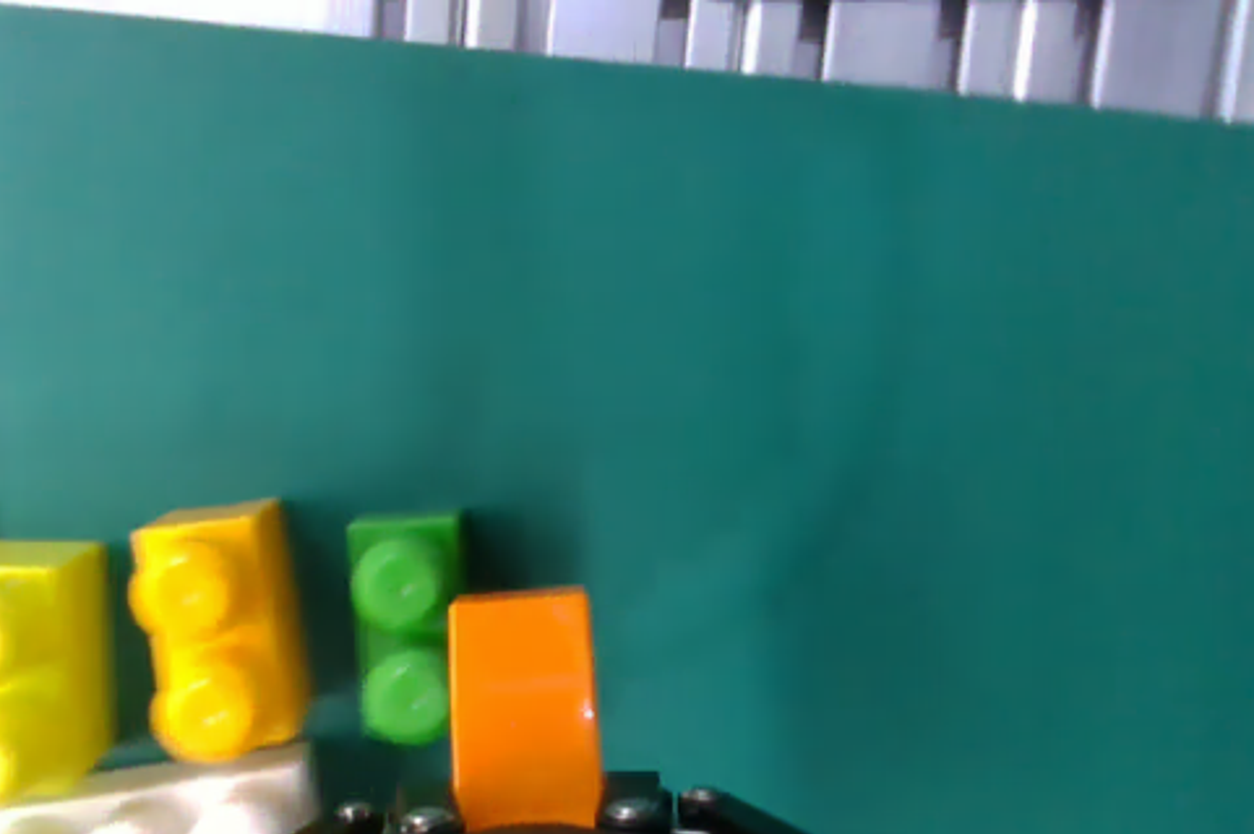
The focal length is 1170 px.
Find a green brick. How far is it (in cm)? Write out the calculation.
Location: (402, 546)
Endpoints: (403, 518), (413, 744)
Size in the image = sqrt((413 - 403)^2 + (744 - 518)^2) = 226 px
Actual size: about 6.3 cm
Distance = focal length * actual size / size in the image = 1170 * 6.3 / 226 = 32.6 cm
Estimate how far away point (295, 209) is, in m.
0.337
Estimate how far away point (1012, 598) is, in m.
0.364
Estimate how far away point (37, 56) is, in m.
0.328
